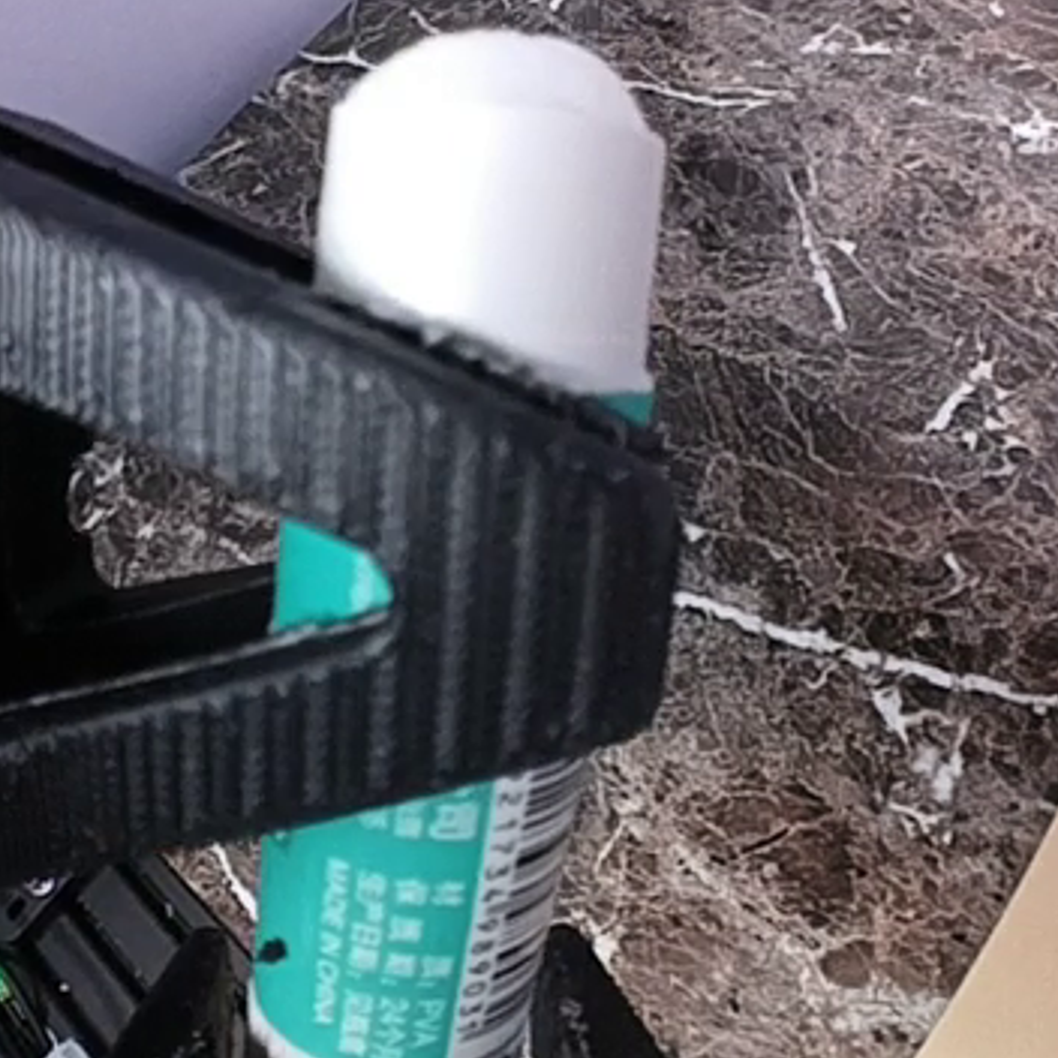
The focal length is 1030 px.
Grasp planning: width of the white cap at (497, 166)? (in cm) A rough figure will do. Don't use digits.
two centimetres
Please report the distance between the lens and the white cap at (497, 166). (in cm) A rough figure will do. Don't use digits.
six centimetres
